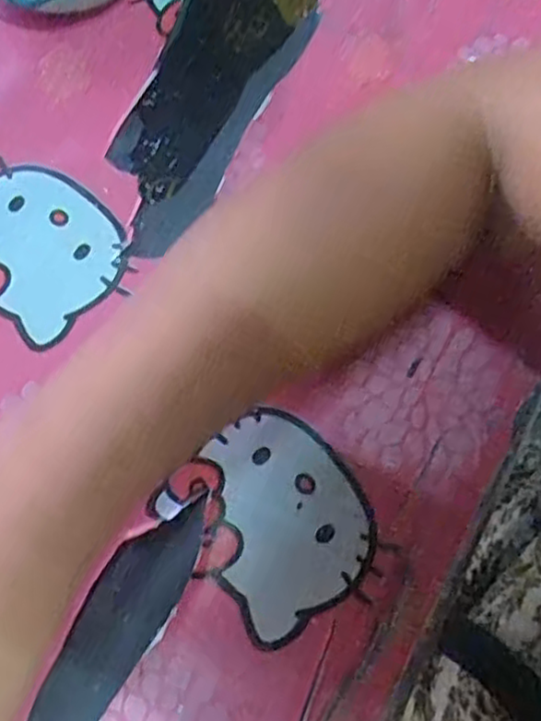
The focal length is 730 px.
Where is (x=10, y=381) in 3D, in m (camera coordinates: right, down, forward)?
(-0.107, 0.009, 0.290)

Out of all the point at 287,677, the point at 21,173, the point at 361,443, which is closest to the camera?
the point at 287,677

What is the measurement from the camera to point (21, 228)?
313 mm

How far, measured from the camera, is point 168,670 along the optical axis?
0.845 feet

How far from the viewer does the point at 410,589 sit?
0.900 ft

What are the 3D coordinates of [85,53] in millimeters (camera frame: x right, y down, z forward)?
(-89, -146, 345)

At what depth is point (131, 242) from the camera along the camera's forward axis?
0.313 metres

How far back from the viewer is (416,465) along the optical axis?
290mm

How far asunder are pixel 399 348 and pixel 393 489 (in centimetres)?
5.8

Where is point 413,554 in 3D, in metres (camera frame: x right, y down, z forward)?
(0.053, 0.073, 0.279)

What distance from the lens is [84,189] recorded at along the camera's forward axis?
1.055ft

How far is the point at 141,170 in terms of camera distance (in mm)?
326

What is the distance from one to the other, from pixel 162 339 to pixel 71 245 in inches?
2.31

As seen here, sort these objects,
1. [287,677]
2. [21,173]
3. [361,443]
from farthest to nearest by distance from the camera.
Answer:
1. [21,173]
2. [361,443]
3. [287,677]

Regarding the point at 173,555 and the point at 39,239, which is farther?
the point at 39,239

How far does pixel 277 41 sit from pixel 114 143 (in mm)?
91

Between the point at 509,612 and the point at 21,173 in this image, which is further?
the point at 509,612

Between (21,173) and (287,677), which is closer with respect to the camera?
(287,677)

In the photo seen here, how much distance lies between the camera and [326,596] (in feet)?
0.892

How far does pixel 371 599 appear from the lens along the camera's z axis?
0.272 metres

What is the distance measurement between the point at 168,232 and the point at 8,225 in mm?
71

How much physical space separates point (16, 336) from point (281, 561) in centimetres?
14.2

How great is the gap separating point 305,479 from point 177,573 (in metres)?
0.061
